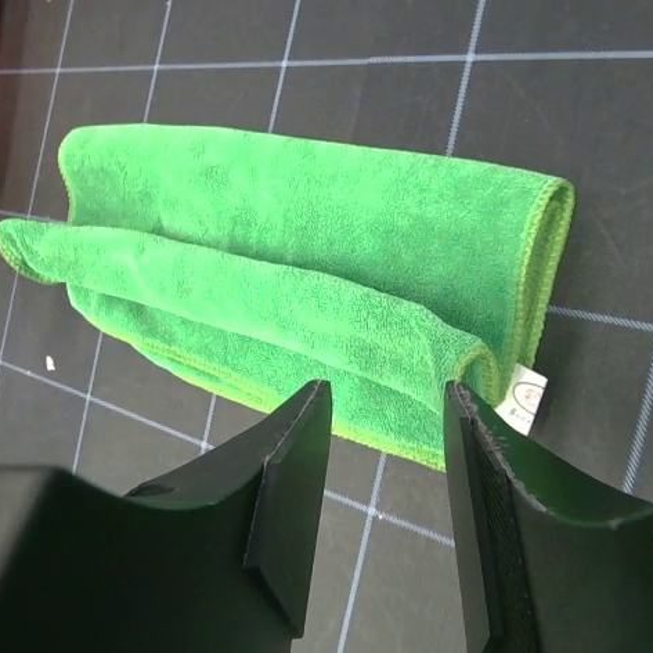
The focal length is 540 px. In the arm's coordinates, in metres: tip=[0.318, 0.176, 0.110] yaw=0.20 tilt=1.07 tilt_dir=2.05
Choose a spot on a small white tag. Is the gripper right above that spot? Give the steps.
Small white tag: at (520, 404)
Going straight down, the gripper lands at: (487, 399)
Offset right in the picture ≈ 0.017 m
Offset up in the picture ≈ -0.002 m
Picture right, in the arm's axes = (cos(yaw), sin(yaw)) = (cos(0.20), sin(0.20)) = (0.980, 0.199)
Picture up, in the arm's axes = (-sin(yaw), cos(yaw)) = (-0.199, 0.980)
Move = offset right × picture right + offset up × picture up = 0.017 × (0.980, 0.199) + (-0.002) × (-0.199, 0.980) = (0.017, 0.001) m
Goal = tip + move = (0.318, 0.176) + (0.017, 0.001) = (0.335, 0.177) m
Distance to move = √(0.017² + 0.001²) = 0.017 m
Lined up (within 0.02 m)? 0.017 < 0.02, so yes
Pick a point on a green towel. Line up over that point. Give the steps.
Green towel: at (213, 220)
Going straight down, the gripper lands at: (487, 399)
Offset right in the picture ≈ -0.142 m
Offset up in the picture ≈ 0.094 m
Picture right, in the arm's axes = (cos(yaw), sin(yaw)) = (cos(0.20), sin(0.20)) = (0.980, 0.199)
Picture up, in the arm's axes = (-sin(yaw), cos(yaw)) = (-0.199, 0.980)
Move = offset right × picture right + offset up × picture up = -0.142 × (0.980, 0.199) + 0.094 × (-0.199, 0.980) = (-0.158, 0.064) m
Goal = tip + move = (0.318, 0.176) + (-0.158, 0.064) = (0.160, 0.240) m
Distance to move = √((-0.158)² + 0.064²) = 0.170 m
Lined up before the move (within 0.02 m)? 0.170 ≥ 0.02, so no
